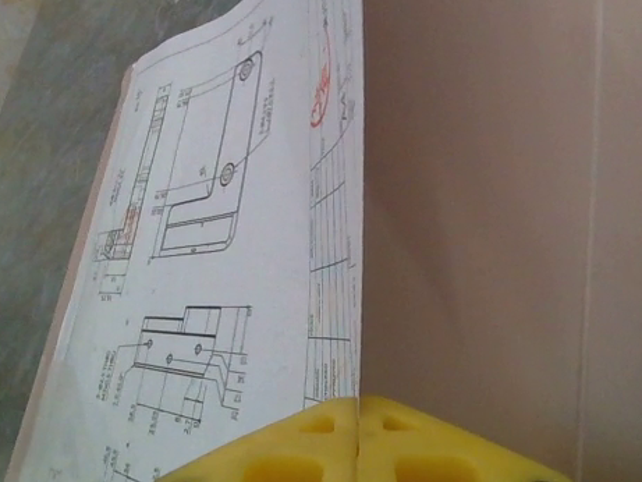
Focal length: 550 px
Query: ok so the surface at (117, 254) and the surface at (425, 457), which one is further away from the camera in this shot
Tell me briefly.
Result: The surface at (117, 254).
Query: What's the distance from my viewpoint to the surface at (162, 201)? Answer in a sentence.
Result: It's roughly 0.211 meters from the lens.
Query: Compute the depth of the surface at (213, 230) in camera coordinates. Tell me briefly.
Result: Maybe 0.180 meters.
Query: What's the depth to the surface at (245, 2)? Answer in a sentence.
Result: It's roughly 0.206 meters from the lens.
Query: Give me the range from the camera to the surface at (262, 440). Answer in a sentence.
Result: Its depth is about 0.076 meters.
Query: So how far is the surface at (515, 394) from the surface at (117, 254)? Answer in a sentence.
Result: It's about 0.176 meters.
Query: Is distance camera to the surface at (515, 394) smaller than 0.13 meters?
Result: yes
Query: Please compute the straight-line distance between the surface at (262, 440) and the surface at (245, 2). Tell me briefly.
Result: Roughly 0.177 meters.
